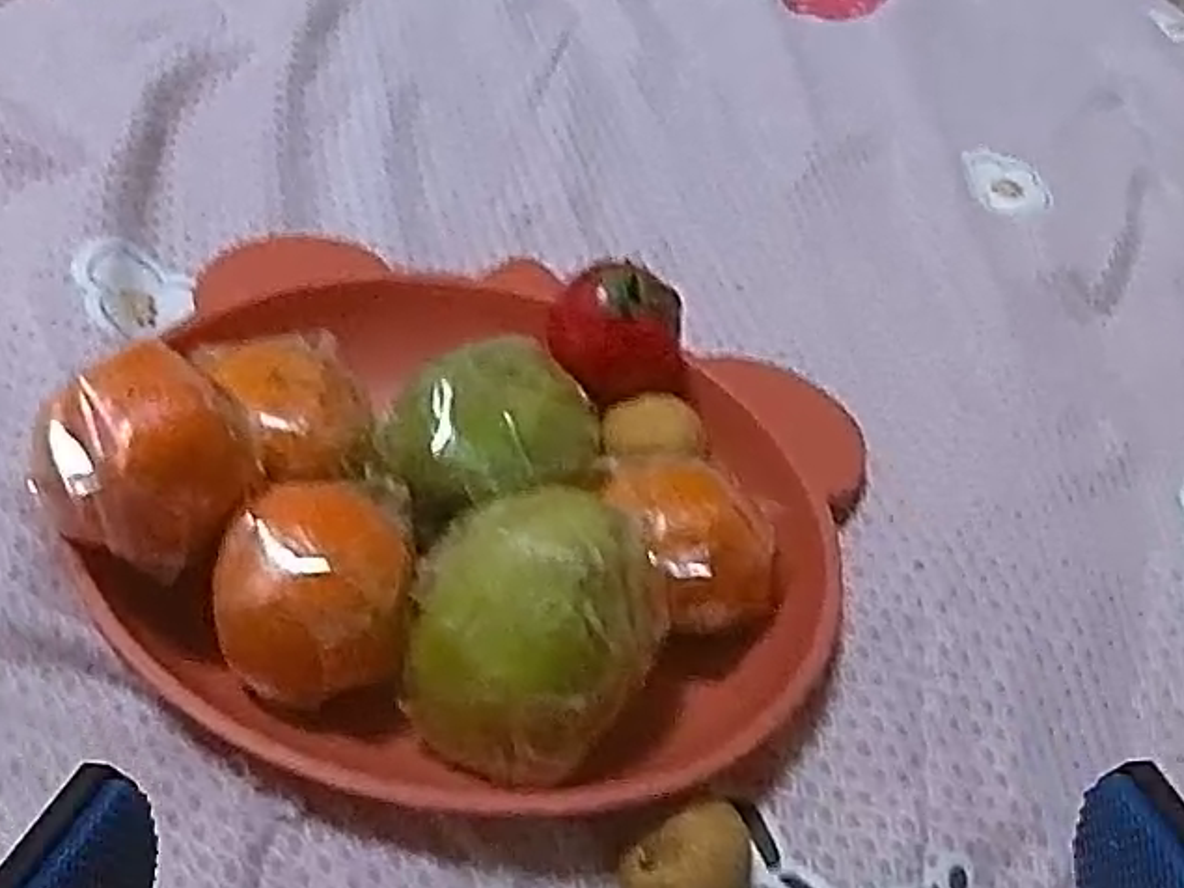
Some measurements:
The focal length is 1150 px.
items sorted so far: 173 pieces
How far apart, point to point, are the orange bear-eared plate near (x=759, y=715) and the red tomato near (x=618, y=325)? (Unit: millimeters) Digits only.
=> 86
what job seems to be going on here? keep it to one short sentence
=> it looks like fruit and veg are being moved into or out of a dish.
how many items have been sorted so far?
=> 173 pieces
How far should the jaws open to grab the red tomato near (x=618, y=325)? (Unit: millimeters) Digits only.
=> 29
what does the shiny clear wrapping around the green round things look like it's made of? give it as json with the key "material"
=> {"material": "plastic"}
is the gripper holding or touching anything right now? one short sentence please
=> no, the gripper isn't holding or touching anything.
